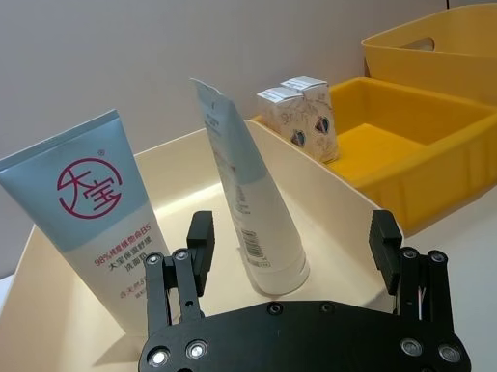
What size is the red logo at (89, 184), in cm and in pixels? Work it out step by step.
Actual size ≈ 3.8 cm
Opposite edges: (89, 158), (89, 218)
Size in the image = 218 - 158 = 60 px
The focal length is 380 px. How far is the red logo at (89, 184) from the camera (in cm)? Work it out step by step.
Depth = focal length * actual size / size in the image = 380 * 3.8 / 60 = 24.1 cm
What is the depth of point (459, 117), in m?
0.385
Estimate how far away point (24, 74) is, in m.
0.390
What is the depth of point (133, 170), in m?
0.258
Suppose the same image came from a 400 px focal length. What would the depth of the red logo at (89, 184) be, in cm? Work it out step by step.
Depth = focal length * actual size / size in the image = 400 * 3.8 / 60 = 25.3 cm
